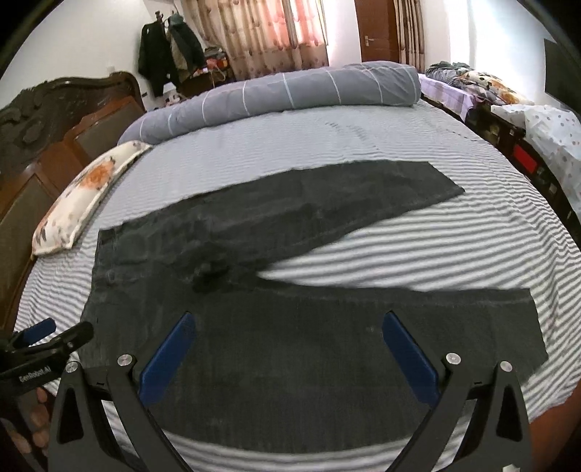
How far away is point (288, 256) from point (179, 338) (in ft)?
0.79

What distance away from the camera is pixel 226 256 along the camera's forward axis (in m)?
0.32

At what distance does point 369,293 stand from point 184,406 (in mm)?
277

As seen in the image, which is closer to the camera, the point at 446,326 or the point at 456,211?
the point at 446,326

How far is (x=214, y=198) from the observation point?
443mm

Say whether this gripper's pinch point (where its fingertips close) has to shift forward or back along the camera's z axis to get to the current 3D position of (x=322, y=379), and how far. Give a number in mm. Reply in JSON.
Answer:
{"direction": "forward", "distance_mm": 82}

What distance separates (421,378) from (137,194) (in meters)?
0.75

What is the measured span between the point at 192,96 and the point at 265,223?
243.7 centimetres

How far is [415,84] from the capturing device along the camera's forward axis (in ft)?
2.29

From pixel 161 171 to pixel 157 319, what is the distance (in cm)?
54.5

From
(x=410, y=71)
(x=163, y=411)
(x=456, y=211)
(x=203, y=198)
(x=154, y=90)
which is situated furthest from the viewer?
(x=154, y=90)

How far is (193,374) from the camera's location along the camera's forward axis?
22.8cm

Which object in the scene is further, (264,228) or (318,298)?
(264,228)

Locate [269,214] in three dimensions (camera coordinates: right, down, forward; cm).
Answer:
(-3.3, -5.3, 37.6)

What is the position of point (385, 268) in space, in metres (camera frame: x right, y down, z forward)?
(0.135, 0.031, 0.292)

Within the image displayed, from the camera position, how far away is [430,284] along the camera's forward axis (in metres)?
0.26

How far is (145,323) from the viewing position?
0.897 ft

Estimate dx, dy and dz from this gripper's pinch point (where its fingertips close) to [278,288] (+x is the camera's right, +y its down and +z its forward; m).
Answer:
(-0.015, 0.019, 0.163)

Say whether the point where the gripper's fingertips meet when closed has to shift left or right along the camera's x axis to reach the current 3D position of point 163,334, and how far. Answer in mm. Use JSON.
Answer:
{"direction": "left", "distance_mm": 55}

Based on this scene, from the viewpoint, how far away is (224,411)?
0.20m

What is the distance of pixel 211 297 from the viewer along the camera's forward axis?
0.977ft

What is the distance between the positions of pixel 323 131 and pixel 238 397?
69.7 cm

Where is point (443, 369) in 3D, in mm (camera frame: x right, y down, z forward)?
(55, 44, 56)

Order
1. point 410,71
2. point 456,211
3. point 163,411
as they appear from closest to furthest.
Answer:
point 163,411, point 456,211, point 410,71

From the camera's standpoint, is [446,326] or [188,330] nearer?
[188,330]

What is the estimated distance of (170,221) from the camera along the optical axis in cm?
40.8

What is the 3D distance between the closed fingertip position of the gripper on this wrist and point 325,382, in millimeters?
143
